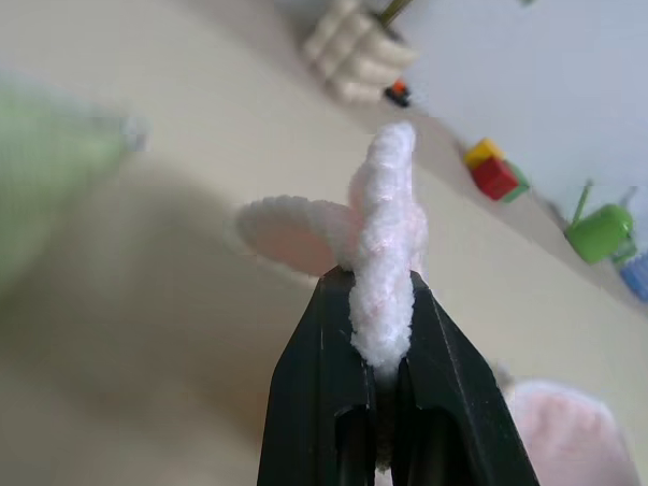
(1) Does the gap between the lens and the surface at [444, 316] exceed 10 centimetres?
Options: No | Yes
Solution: No
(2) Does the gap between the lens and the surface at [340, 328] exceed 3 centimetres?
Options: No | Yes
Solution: Yes
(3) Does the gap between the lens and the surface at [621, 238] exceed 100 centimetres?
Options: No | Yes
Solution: No
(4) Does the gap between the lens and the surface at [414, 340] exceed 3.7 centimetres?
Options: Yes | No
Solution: Yes
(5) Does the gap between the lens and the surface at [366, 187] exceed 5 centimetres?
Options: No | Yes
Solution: Yes
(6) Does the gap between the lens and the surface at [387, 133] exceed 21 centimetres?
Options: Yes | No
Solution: No
